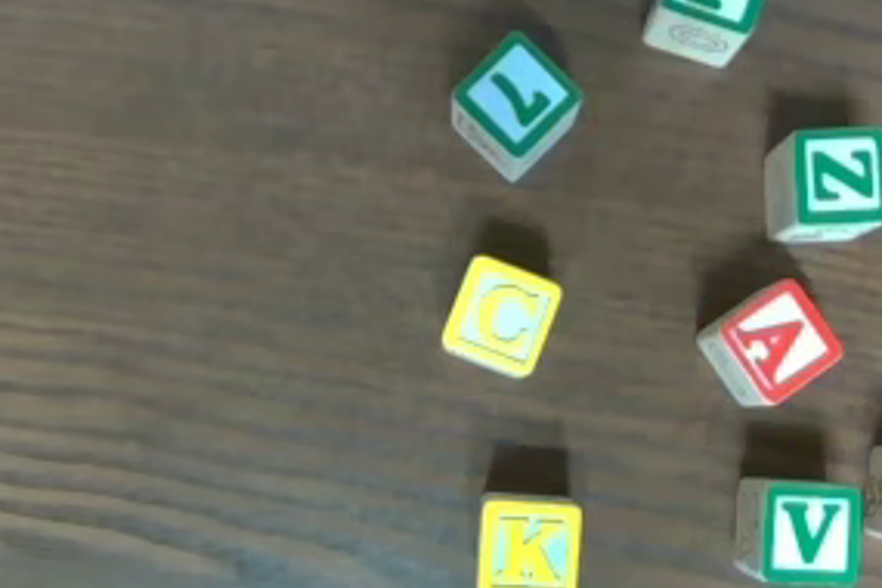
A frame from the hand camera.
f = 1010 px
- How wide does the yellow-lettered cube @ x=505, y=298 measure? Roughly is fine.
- roughly 3 cm
